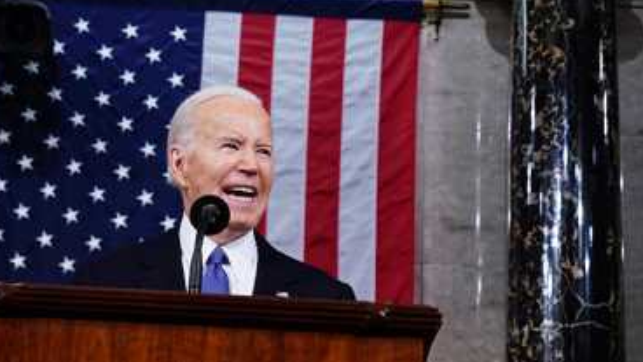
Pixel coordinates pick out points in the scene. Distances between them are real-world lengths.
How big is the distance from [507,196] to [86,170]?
7.56 ft

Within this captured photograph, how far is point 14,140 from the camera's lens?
9493 millimetres

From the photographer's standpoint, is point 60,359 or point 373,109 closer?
point 60,359

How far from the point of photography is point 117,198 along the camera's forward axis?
946 cm

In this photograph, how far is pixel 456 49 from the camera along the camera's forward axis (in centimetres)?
1005

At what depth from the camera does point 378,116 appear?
9.74m

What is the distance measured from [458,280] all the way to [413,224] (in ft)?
1.36

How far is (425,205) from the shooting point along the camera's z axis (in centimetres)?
978

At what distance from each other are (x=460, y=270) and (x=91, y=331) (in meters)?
6.14

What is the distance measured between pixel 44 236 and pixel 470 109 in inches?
99.4

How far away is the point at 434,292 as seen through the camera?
961cm

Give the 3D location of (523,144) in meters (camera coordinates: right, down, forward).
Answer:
(1.03, -0.19, 8.97)

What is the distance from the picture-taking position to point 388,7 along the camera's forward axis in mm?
9899

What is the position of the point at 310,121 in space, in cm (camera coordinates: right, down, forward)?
(-6, -33, 969)

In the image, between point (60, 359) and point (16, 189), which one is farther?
point (16, 189)

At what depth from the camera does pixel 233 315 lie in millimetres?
3717

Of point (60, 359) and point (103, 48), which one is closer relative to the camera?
point (60, 359)

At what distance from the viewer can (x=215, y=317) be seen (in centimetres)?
372

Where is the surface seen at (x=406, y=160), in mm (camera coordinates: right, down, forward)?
(468, -116, 9691)

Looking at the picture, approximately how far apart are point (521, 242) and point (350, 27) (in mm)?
1767

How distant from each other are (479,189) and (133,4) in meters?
2.21
